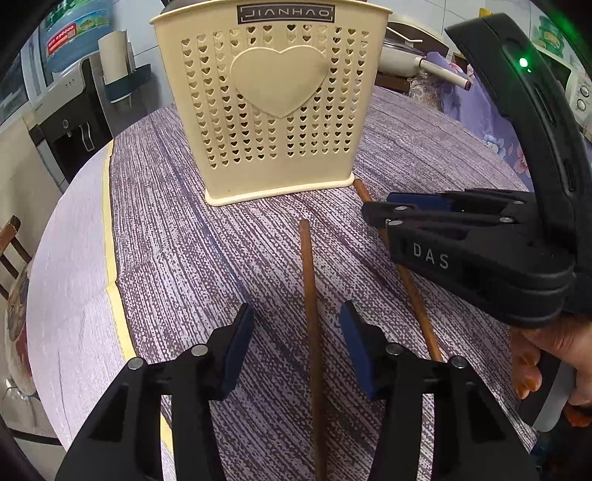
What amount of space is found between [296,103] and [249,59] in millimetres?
43

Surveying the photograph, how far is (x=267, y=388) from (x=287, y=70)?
177mm

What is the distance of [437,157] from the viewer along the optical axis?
0.238 m

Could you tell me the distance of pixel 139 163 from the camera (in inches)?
9.02

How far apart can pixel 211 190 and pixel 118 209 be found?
0.120 meters

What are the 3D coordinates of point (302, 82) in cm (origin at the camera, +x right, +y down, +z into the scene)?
(0.3, -10.0, 11.0)

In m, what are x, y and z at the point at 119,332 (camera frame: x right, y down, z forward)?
(-0.123, 0.058, 0.113)

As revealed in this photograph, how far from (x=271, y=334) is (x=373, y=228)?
10.7 cm

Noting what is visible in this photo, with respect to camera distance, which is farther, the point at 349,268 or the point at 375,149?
the point at 375,149

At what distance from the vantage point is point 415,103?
0.379 meters

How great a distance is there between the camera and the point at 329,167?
17.6 cm

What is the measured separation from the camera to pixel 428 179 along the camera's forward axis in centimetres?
20.8

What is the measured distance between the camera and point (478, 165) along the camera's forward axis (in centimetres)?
24.1

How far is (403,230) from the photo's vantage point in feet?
0.270

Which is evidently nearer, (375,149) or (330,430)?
(330,430)

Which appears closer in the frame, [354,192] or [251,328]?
[251,328]

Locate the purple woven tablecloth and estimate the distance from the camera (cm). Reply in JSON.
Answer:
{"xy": [177, 240], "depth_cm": 15.7}

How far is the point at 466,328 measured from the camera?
117 millimetres
